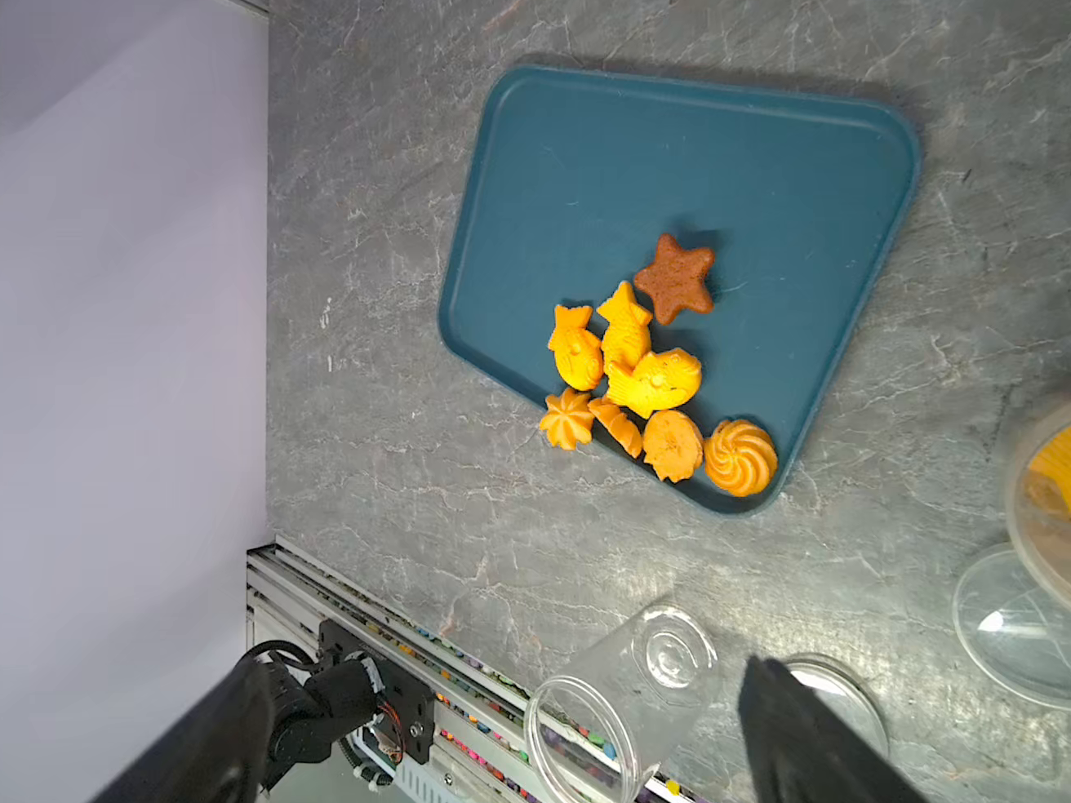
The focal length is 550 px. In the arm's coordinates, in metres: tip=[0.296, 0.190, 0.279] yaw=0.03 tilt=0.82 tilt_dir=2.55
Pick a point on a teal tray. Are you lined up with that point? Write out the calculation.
Teal tray: pixel (691, 162)
Where the gripper would land if lowered vertically: (836, 479)
Gap right in the picture ≈ -0.080 m
Gap up in the picture ≈ 0.174 m
Picture right, in the arm's axes = (cos(yaw), sin(yaw)) = (cos(0.03), sin(0.03)) = (1.000, 0.030)
Picture up, in the arm's axes = (-sin(yaw), cos(yaw)) = (-0.030, 1.000)
Move = gap right * picture right + gap up * picture up = -0.080 * (1.000, 0.030) + 0.174 * (-0.030, 1.000) = (-0.085, 0.172) m
New position = tip + move = (0.296, 0.190) + (-0.085, 0.172) = (0.211, 0.362) m
Distance to move = sqrt((-0.085)^2 + 0.172^2) = 0.192 m
Lined up (within 0.02 m)? 0.192 >= 0.02, so no
